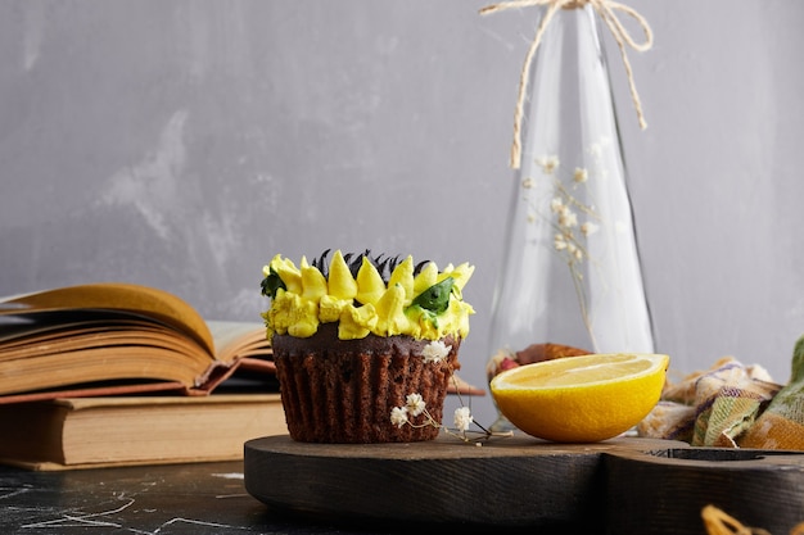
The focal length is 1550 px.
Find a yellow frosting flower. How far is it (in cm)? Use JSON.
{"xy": [365, 299], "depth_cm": 55.3}
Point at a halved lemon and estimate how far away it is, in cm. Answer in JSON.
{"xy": [581, 395], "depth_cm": 53.5}
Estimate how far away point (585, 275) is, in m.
0.694
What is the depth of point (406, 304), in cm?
55.8
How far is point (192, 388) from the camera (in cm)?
70.1
